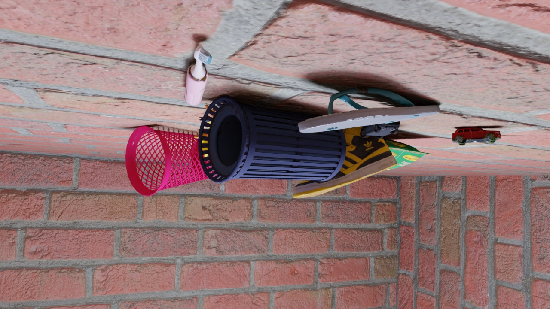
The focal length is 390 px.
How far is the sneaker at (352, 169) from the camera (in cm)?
85.0
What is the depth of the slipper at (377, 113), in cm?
57.2
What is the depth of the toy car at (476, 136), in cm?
82.2
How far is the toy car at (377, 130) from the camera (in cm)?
77.0
